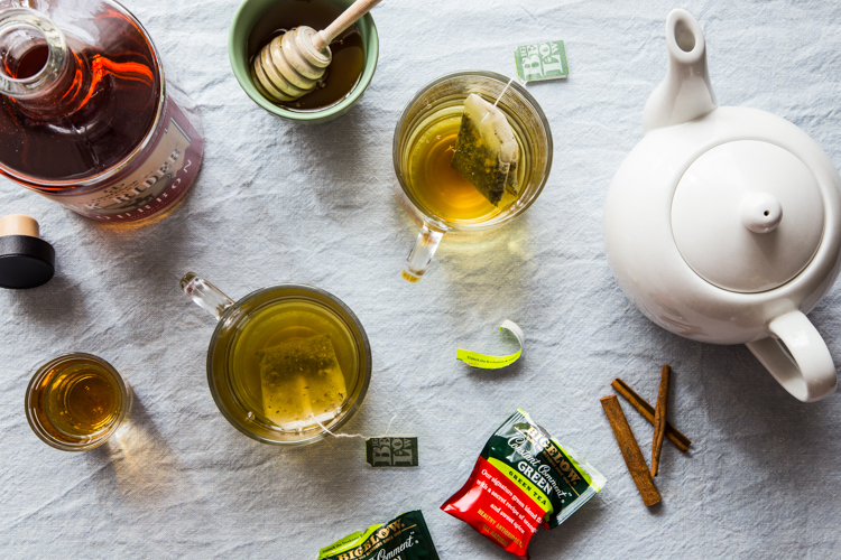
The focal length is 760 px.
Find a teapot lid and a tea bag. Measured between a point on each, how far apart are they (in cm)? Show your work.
Teapot lid: at (747, 216), depth ≈ 32.4 cm
Tea bag: at (487, 149), depth ≈ 38.9 cm
Difference across the image ≈ 11.2 cm
Depth difference = 38.9 - 32.4 = 6.5 cm
Straight-line distance = √(difference across the image² + depth difference²) = √(11.2² + 6.5²) = 12.9 cm
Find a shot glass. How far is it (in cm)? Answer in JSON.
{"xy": [76, 402], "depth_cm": 43.8}
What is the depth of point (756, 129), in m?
0.351
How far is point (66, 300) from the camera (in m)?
0.443
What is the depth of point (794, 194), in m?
0.336
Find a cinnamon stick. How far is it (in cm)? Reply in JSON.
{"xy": [630, 450], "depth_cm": 43.6}
